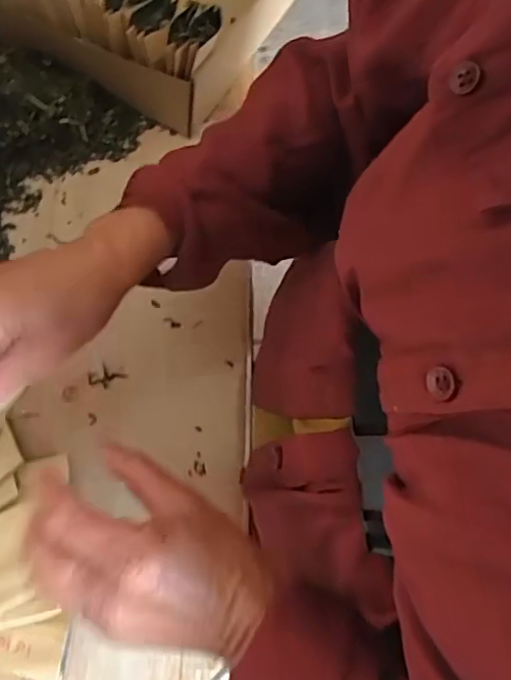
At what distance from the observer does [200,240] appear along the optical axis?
0.327m

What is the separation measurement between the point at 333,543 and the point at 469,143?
0.191m

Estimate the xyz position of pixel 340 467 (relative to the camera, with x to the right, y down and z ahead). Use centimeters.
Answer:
(3.6, 5.6, 30.1)

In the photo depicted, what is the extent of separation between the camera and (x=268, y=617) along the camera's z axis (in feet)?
0.985

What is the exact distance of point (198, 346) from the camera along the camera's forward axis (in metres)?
0.480

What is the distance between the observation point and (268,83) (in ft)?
1.131

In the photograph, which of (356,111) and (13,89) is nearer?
(356,111)

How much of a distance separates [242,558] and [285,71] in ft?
0.873

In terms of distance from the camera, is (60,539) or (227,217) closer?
(60,539)

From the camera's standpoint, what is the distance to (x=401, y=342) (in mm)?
230

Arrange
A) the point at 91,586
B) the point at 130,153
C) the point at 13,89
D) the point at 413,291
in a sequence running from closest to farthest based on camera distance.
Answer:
the point at 413,291 < the point at 91,586 < the point at 13,89 < the point at 130,153

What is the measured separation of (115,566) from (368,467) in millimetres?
121

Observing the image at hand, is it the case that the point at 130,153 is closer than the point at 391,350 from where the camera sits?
No

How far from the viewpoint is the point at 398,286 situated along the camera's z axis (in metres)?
0.231

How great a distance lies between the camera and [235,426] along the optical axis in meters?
0.471

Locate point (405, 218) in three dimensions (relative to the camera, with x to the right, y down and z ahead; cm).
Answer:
(5.7, -4.9, 24.1)

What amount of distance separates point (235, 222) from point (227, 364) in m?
0.171

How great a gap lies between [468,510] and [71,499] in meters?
0.174

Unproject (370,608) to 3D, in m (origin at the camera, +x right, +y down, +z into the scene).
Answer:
(0.049, 0.120, 0.311)

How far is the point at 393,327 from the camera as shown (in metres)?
0.233

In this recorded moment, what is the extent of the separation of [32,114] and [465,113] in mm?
389

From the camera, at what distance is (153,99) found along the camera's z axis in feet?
1.638

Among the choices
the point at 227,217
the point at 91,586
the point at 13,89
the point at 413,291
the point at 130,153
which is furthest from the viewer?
the point at 130,153
